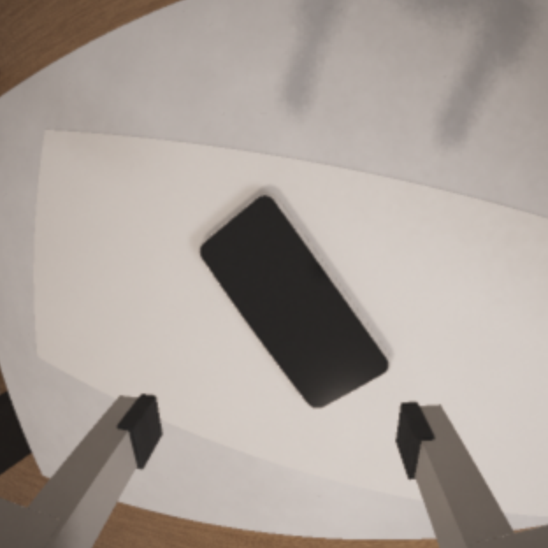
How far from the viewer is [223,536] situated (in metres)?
1.509

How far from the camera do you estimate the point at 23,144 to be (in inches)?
13.68

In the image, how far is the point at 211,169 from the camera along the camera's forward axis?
0.283 meters

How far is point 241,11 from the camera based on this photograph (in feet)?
0.830

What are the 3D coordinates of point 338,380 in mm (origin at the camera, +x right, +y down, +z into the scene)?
(46, 77, 274)

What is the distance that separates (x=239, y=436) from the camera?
0.321 meters

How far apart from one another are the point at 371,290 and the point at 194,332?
14.7cm

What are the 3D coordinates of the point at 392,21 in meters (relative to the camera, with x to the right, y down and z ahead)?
(0.078, -0.174, 0.222)

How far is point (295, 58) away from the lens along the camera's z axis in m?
0.248

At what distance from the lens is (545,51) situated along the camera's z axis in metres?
0.191

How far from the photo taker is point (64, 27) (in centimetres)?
128.5
